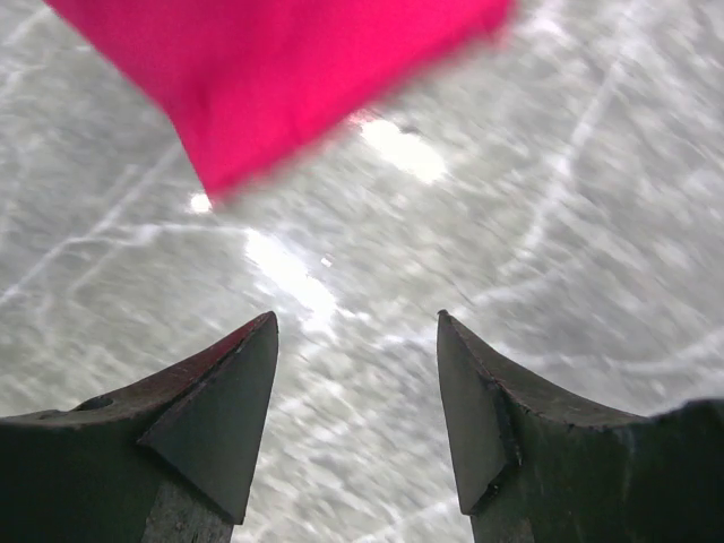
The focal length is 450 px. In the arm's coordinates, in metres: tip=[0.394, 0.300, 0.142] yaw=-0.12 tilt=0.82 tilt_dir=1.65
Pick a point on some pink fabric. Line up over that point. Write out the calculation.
Pink fabric: at (252, 78)
Spot straight below the gripper: (408, 283)
Gap right in the image ~ -0.094 m
Gap up in the image ~ 0.126 m
Image right, in the arm's axes = (cos(yaw), sin(yaw)) = (cos(-0.12), sin(-0.12)) = (0.993, -0.120)
Image up, in the arm's axes = (-sin(yaw), cos(yaw)) = (0.120, 0.993)
Move = gap right * image right + gap up * image up = -0.094 * (0.993, -0.120) + 0.126 * (0.120, 0.993) = (-0.078, 0.136) m
Goal = tip + move = (0.394, 0.300) + (-0.078, 0.136) = (0.316, 0.436) m
Distance to move = sqrt((-0.078)**2 + 0.136**2) = 0.157 m
Lined up already (within 0.02 m)? 0.157 >= 0.02, so no
